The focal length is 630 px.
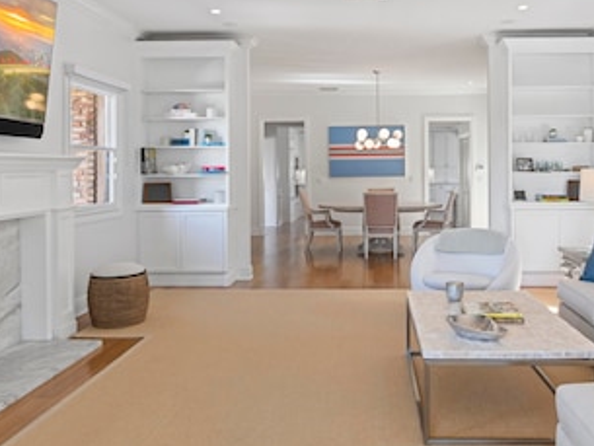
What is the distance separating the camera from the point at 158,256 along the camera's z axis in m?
6.61

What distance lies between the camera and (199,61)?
265 inches

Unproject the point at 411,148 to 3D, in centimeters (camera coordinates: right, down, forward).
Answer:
(199, -129, 1072)

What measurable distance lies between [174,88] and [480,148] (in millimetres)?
6047

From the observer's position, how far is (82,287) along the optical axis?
5.59 metres

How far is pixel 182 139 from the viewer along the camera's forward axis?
668 centimetres

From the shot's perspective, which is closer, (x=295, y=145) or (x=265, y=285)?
(x=265, y=285)

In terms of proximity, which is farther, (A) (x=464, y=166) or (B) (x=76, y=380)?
(A) (x=464, y=166)

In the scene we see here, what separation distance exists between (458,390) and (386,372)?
1.53 ft

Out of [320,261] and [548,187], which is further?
[320,261]

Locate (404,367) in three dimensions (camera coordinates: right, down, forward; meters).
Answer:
(0.66, 0.86, 3.87)

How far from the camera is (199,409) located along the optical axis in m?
3.34

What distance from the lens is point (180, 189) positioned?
685 centimetres

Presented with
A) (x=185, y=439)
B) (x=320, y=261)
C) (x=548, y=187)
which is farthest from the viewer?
(x=320, y=261)

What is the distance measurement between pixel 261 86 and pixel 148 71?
4063 mm

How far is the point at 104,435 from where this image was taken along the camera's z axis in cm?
310

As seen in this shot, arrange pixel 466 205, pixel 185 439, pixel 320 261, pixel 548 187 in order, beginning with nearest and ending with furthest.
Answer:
pixel 185 439 < pixel 548 187 < pixel 320 261 < pixel 466 205

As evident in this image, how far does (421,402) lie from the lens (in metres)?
3.18

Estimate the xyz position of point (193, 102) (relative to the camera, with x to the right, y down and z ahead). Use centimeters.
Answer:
(-108, -129, 678)

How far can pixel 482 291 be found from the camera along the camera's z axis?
4268mm

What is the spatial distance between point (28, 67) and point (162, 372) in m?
2.11

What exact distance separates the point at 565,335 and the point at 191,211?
4.31 m

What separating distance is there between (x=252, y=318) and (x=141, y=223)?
1960mm
